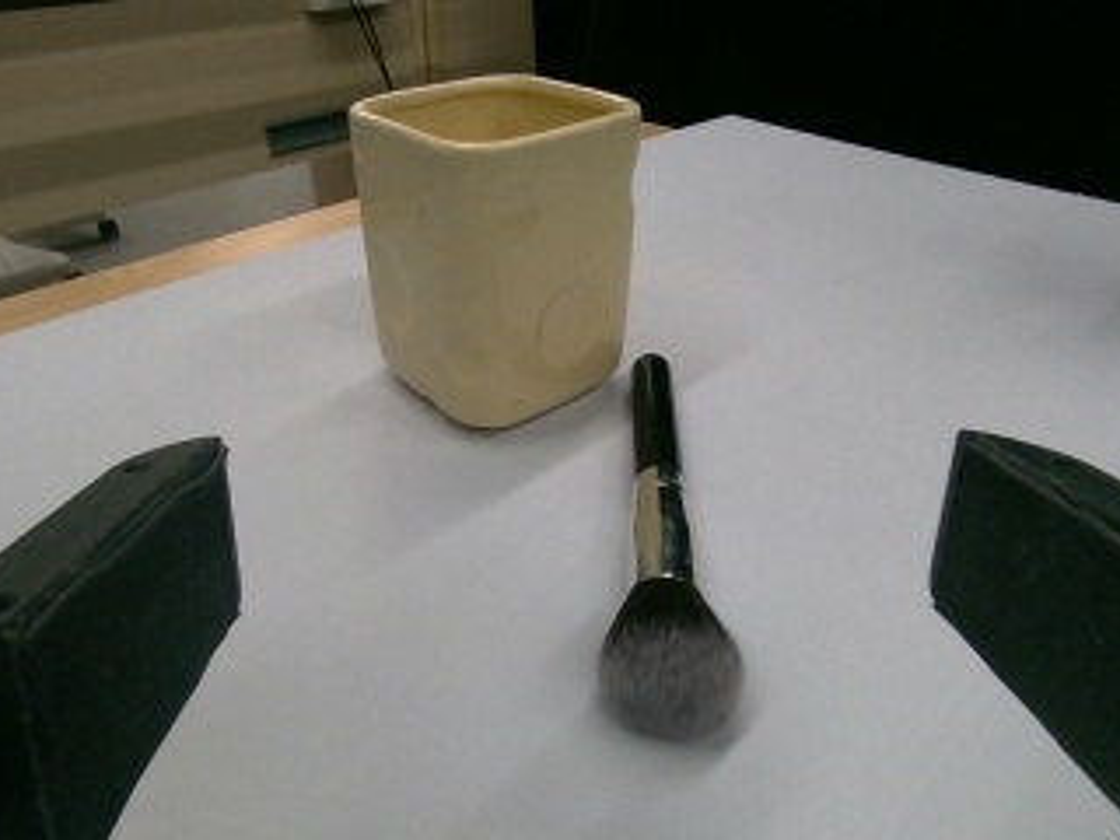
To bring the makeup brush at x=670, y=656 toward the cup at x=495, y=155, should the gripper drag it leftward in the image?
Yes
Which edge of the image, left or right, should be trimmed inward to remove the cup at x=495, y=155 while keeping the makeup brush at x=670, y=656?
Left
